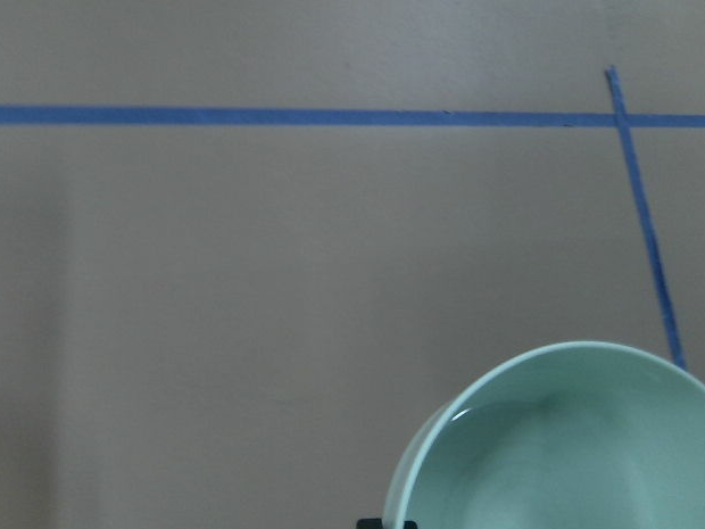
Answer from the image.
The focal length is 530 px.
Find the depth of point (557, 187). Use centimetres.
33.6
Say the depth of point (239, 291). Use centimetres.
26.8
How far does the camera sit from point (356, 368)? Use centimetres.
27.9
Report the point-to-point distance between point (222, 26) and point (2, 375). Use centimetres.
20.7
